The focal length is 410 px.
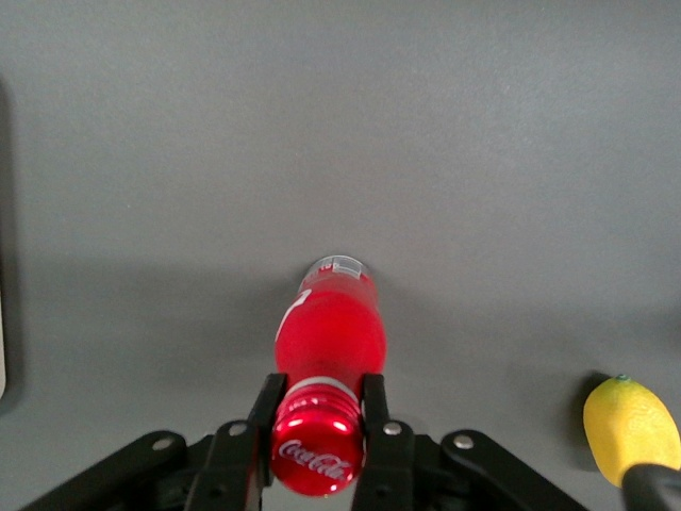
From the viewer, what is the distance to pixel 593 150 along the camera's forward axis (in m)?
0.263

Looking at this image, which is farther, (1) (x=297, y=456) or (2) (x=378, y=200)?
(2) (x=378, y=200)

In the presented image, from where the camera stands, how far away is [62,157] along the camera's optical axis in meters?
0.262

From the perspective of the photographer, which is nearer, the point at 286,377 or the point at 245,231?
the point at 286,377

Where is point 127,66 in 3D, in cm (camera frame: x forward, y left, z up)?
(25.0, 13.4, 11.7)

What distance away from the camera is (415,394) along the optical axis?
293 millimetres

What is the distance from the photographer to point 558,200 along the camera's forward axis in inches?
10.59

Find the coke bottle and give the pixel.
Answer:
(330, 330)

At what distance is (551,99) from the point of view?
25.6cm

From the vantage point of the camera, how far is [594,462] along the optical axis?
30.6 centimetres

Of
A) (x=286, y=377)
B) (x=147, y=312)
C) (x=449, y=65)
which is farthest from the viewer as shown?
(x=147, y=312)

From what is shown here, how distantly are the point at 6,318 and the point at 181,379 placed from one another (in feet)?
0.418

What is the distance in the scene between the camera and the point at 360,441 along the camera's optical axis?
119mm

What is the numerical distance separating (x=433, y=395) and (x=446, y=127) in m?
0.185

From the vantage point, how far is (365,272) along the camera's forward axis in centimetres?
26.5

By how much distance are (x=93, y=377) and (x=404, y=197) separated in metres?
0.256

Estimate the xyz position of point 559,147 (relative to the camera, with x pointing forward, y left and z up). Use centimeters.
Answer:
(26.2, -13.8, 7.0)

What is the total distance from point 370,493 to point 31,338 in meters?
0.309

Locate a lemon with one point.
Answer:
(630,426)
